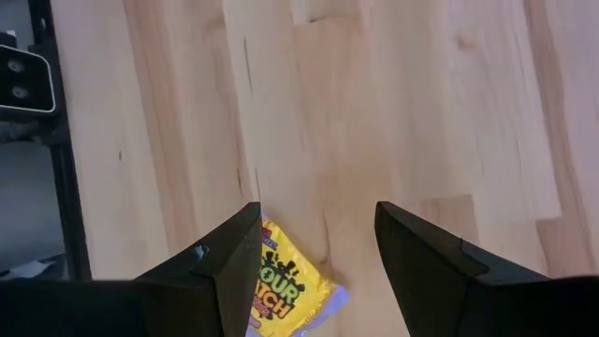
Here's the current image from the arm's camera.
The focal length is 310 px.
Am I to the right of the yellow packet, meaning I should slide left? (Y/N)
Y
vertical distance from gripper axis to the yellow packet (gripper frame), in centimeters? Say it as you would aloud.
eight centimetres down
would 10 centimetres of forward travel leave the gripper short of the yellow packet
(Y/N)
N
